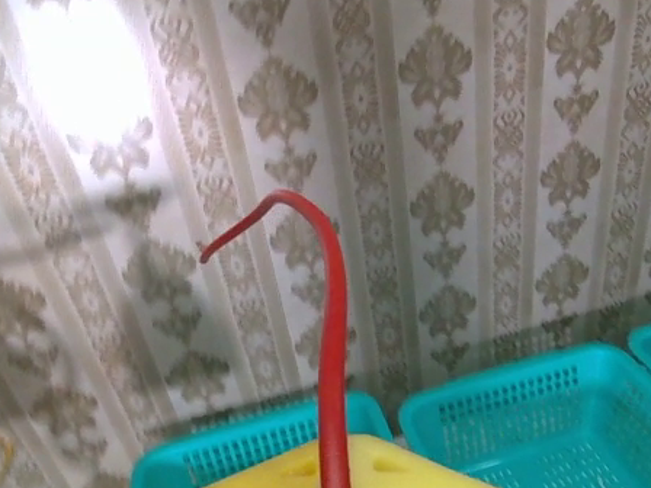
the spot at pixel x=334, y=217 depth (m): 0.549
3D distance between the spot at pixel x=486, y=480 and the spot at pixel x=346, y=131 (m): 0.410
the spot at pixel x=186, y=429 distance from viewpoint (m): 0.635
